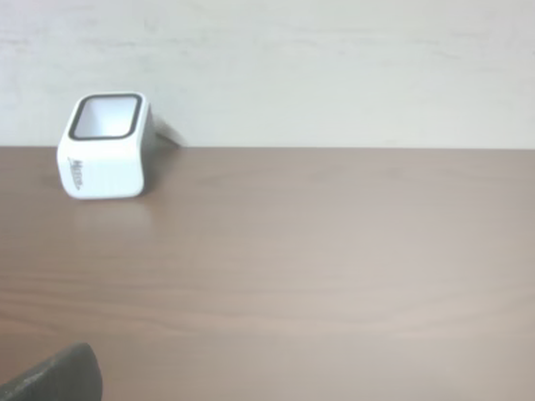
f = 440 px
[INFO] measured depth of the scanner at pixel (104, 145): 463 mm
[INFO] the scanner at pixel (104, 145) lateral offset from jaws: 224 mm left
